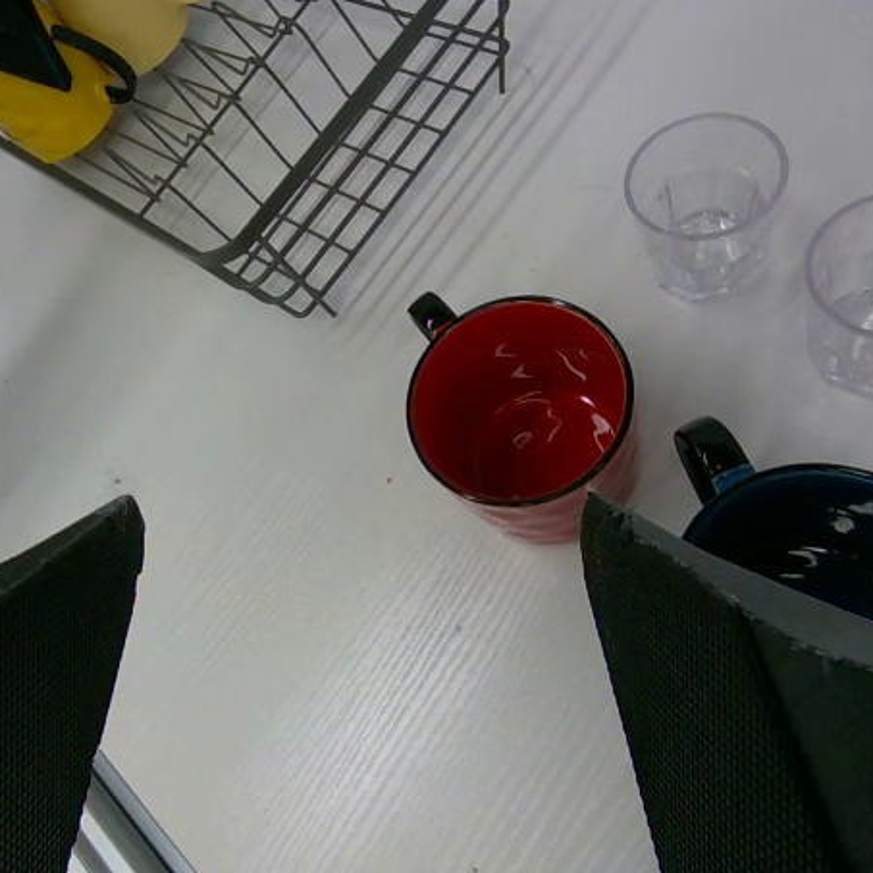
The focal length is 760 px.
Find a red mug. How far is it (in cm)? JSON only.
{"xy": [519, 399], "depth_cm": 36.1}
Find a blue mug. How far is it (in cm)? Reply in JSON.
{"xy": [845, 536], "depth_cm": 25.9}
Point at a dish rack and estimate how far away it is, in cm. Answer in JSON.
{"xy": [326, 68], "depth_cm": 51.2}
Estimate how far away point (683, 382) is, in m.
0.353
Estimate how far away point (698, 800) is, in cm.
9.8
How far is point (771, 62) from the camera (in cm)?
39.8
